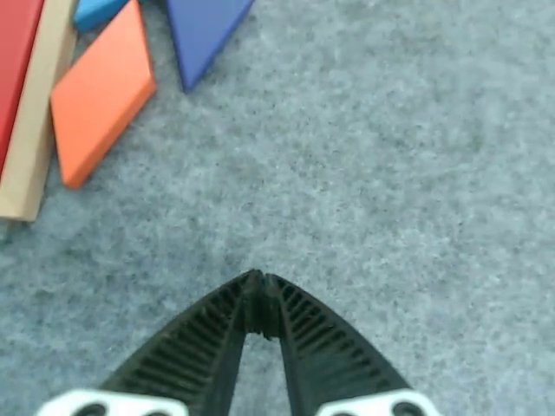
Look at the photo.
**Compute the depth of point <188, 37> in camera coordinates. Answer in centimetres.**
14.3 centimetres

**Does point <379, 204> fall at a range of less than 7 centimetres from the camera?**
no

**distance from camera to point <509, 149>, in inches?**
6.0 inches

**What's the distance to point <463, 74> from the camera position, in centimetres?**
15.9 centimetres

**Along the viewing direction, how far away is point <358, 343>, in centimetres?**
9.4 centimetres

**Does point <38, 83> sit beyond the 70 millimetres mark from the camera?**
yes

